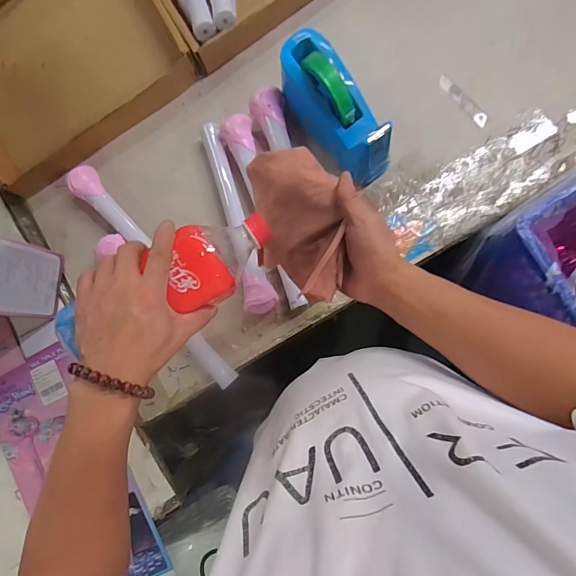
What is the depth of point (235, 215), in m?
0.571
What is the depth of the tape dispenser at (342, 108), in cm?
54.0
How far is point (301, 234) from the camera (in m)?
0.386
